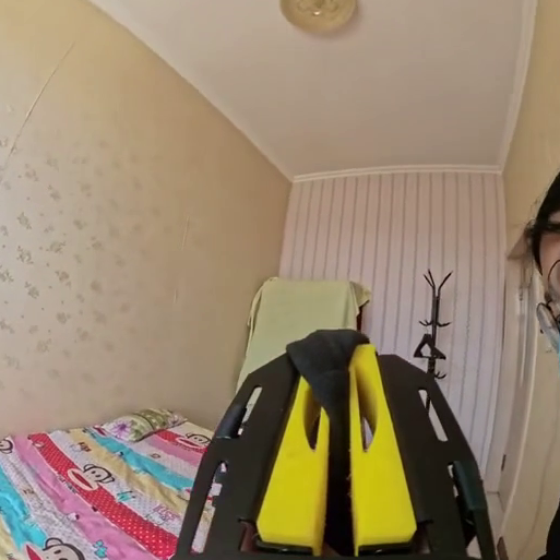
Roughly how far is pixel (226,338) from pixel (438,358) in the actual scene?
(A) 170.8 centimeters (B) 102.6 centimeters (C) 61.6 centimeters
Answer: A
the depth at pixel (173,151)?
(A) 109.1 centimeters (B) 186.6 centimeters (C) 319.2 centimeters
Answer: B
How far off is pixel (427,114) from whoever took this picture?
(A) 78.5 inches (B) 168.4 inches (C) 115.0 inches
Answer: A
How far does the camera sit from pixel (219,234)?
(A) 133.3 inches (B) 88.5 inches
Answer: B
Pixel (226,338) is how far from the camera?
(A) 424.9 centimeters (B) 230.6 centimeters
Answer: B
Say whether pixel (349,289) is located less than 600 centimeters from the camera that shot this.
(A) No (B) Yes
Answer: B
